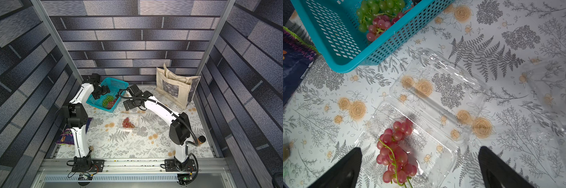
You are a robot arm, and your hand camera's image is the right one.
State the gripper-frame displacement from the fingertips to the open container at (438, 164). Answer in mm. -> right: 42, down: 169, forward: 98
